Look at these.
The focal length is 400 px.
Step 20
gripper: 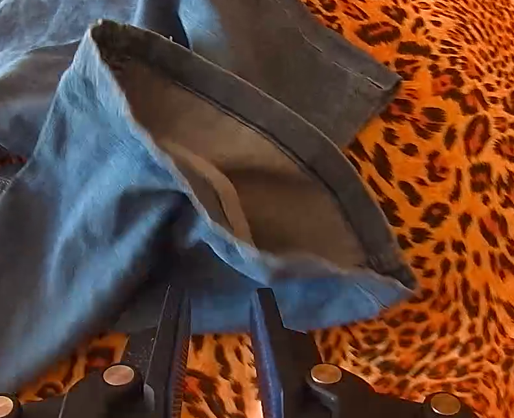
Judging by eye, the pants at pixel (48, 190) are 19.3 centimeters from the camera.
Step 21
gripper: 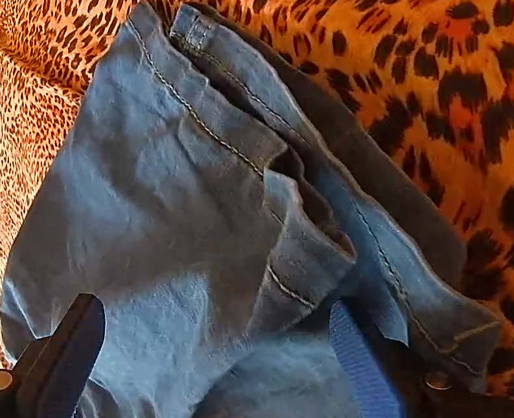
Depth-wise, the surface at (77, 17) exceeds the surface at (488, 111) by 18.7 centimeters.
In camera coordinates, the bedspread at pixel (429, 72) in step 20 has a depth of 23.0 centimeters.
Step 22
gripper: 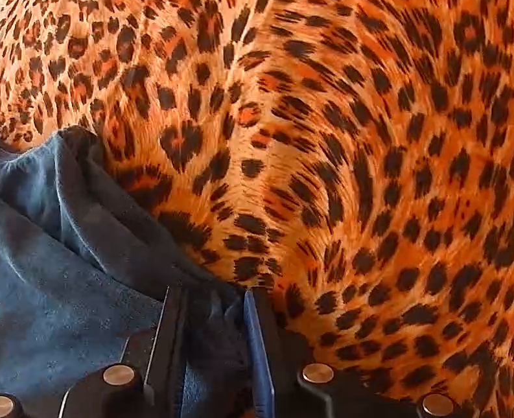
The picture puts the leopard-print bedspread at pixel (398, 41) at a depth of 12.3 centimeters.
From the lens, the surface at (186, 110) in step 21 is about 22.0 centimeters away.
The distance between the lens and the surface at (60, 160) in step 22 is 16.4 centimeters.
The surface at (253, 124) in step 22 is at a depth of 14.7 centimeters.
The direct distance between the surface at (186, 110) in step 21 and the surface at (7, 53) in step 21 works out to 44.7 centimeters.
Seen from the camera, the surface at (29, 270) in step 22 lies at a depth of 16.3 centimeters.
